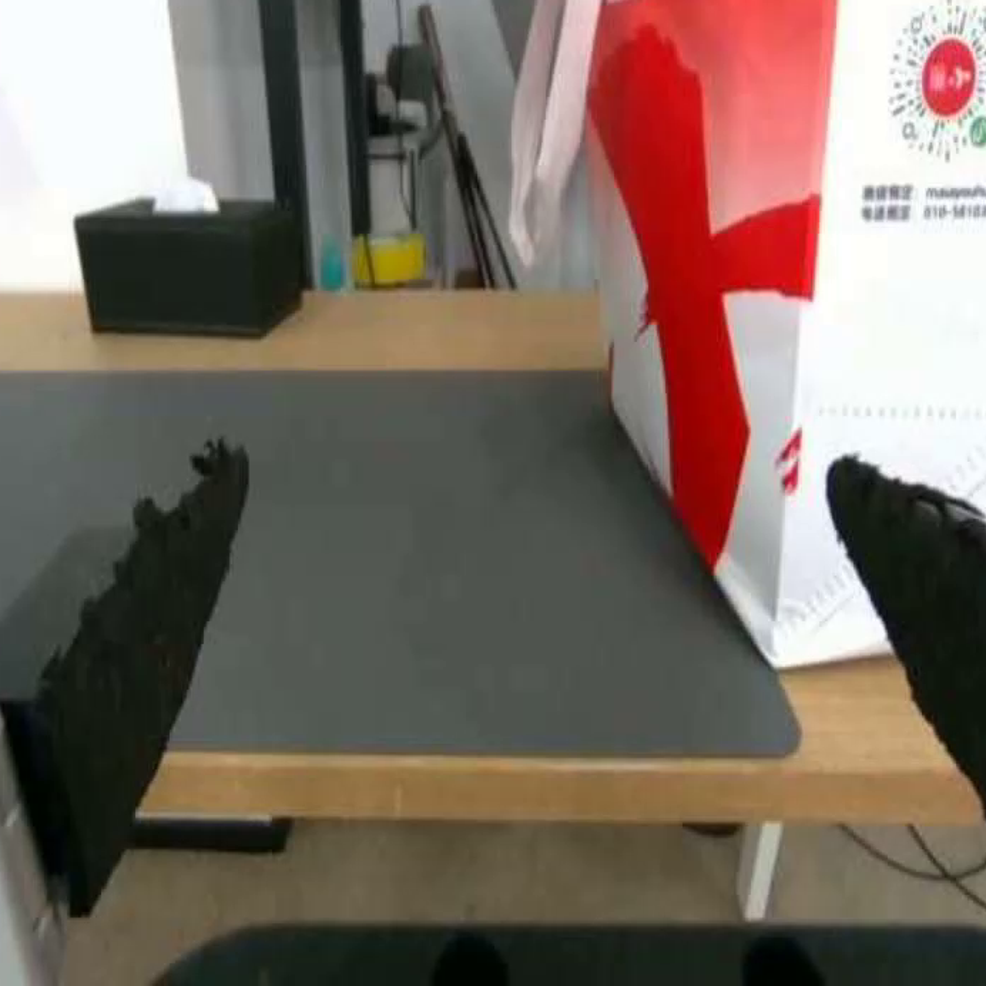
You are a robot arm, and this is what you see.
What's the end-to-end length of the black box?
Roughly 22.9 cm at its longest.
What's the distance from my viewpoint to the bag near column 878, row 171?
27.0 cm or so.
